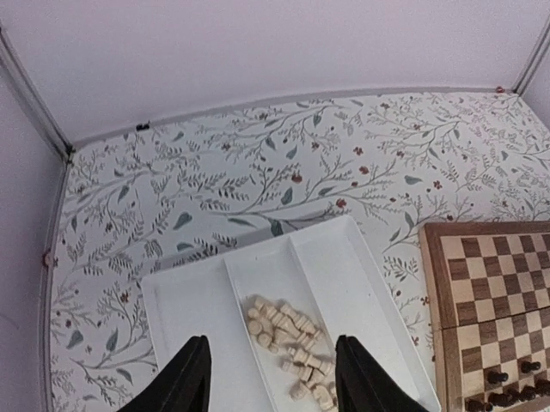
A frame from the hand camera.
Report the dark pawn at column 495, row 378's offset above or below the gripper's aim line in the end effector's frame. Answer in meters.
down: 0.198 meters
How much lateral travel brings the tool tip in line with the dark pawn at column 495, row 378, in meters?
right: 0.260 meters
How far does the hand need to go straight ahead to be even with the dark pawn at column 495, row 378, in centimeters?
5.8 centimeters
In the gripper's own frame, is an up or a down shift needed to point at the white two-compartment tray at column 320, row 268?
down
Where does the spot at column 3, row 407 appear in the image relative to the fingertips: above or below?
below
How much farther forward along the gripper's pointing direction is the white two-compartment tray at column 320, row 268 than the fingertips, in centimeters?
21.8 centimeters
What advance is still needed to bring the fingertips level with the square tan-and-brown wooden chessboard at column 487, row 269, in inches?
7.2 inches
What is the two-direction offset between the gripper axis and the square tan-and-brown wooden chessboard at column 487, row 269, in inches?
right: 11.3 inches, then down: 5.1 inches
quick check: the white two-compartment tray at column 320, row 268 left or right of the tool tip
right
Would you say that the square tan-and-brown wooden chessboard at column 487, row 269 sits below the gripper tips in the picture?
no
